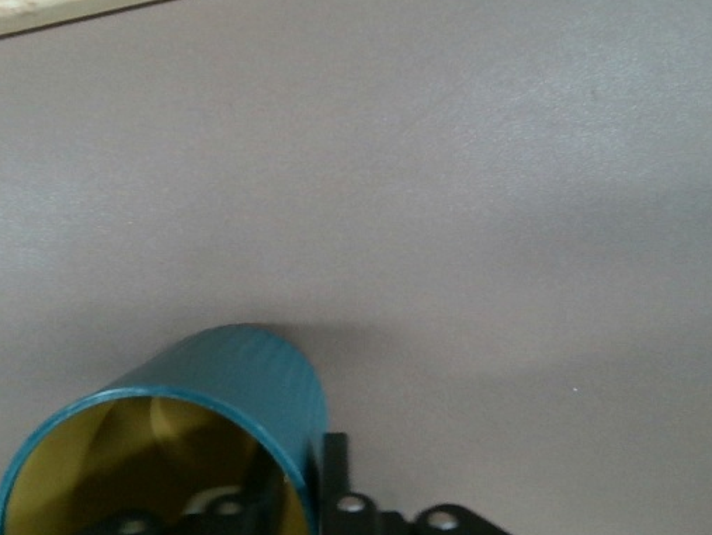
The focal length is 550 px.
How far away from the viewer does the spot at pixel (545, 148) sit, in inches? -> Roughly 8.5 in from the viewpoint.
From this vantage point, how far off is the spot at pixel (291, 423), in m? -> I'd estimate 0.148 m.
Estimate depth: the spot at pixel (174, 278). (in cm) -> I'd estimate 22.0 cm.
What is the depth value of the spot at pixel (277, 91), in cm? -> Somewhere near 21.5 cm.
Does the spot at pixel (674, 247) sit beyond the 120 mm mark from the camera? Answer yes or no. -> yes
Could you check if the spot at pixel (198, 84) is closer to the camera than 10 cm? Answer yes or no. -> no
